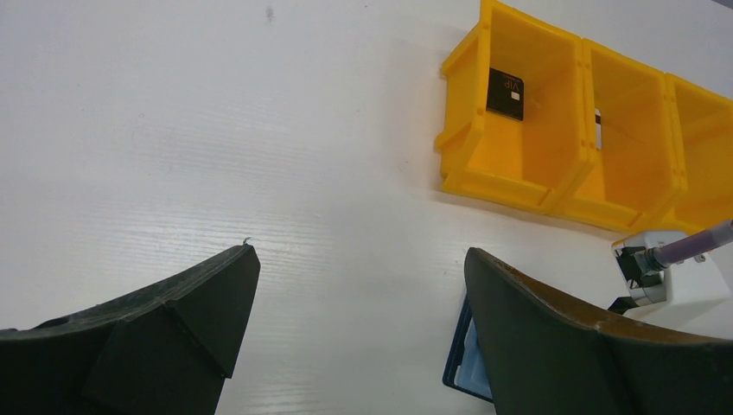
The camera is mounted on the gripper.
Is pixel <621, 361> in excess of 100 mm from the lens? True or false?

false

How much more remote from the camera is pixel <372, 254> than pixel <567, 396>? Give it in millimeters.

265

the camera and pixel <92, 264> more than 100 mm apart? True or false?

true

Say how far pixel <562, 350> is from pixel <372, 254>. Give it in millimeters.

266

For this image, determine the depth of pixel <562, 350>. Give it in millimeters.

72

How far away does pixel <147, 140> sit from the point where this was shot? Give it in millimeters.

296

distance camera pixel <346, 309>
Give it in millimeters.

316

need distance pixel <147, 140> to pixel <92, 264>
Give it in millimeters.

102

